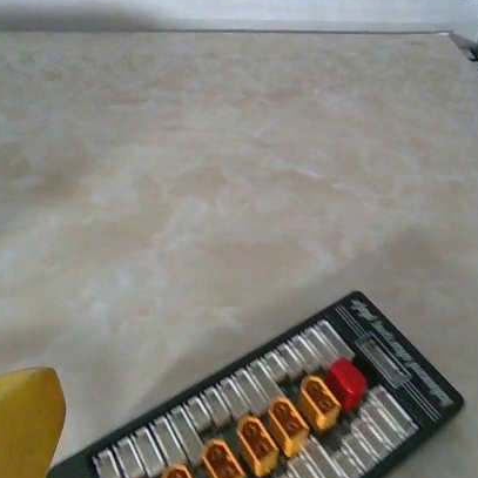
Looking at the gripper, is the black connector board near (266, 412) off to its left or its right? left
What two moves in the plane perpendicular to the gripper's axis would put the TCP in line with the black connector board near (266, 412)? left by 1.1 cm and down by 7.3 cm
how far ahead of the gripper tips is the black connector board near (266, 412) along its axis 5.6 cm
